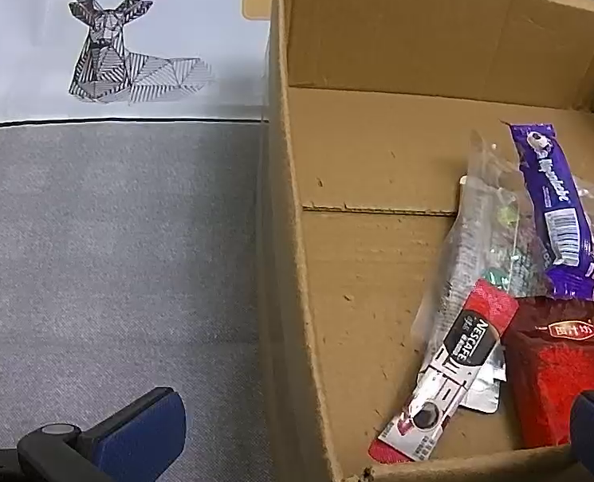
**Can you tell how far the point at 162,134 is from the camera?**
Maybe 435 millimeters.

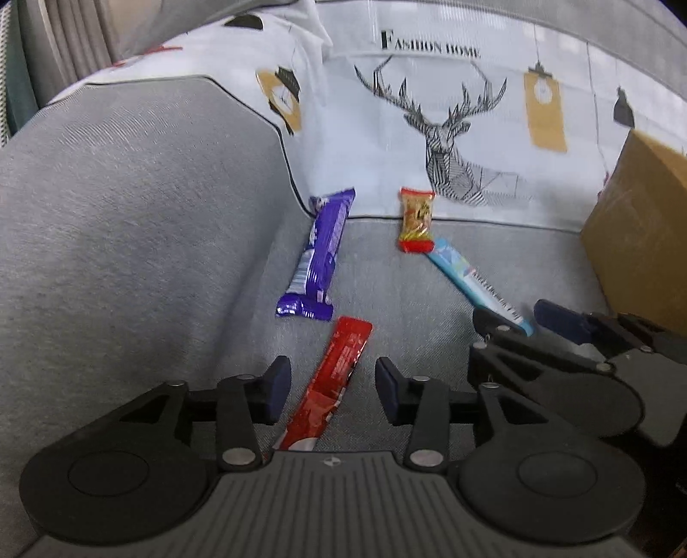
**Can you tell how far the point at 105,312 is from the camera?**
Maybe 79 millimeters.

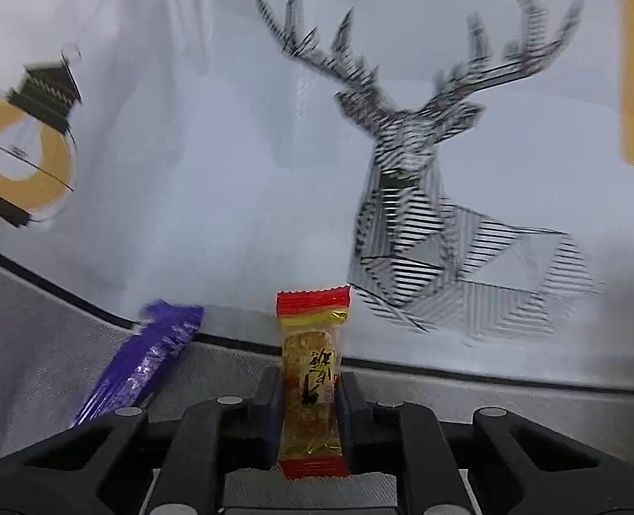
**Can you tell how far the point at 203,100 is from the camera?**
Maybe 265 millimeters.

